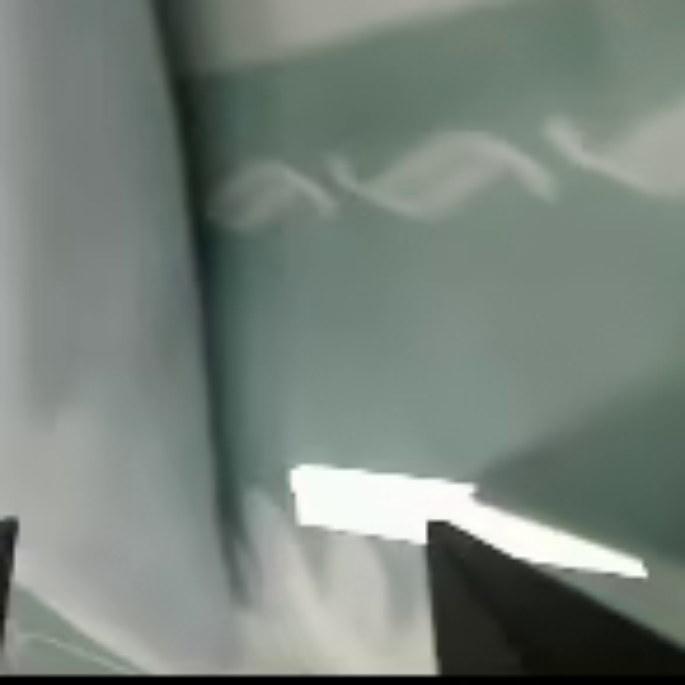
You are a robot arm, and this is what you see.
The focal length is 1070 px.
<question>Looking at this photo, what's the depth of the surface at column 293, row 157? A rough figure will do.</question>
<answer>around 17 cm</answer>
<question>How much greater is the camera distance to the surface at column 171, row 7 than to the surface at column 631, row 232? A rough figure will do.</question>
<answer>around 3 cm</answer>
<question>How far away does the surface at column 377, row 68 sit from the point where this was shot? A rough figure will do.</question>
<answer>around 15 cm</answer>
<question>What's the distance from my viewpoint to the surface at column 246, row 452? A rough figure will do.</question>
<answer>around 21 cm</answer>
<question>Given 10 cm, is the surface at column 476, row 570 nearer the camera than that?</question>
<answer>no</answer>
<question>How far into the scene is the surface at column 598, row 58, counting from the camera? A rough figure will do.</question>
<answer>around 13 cm</answer>
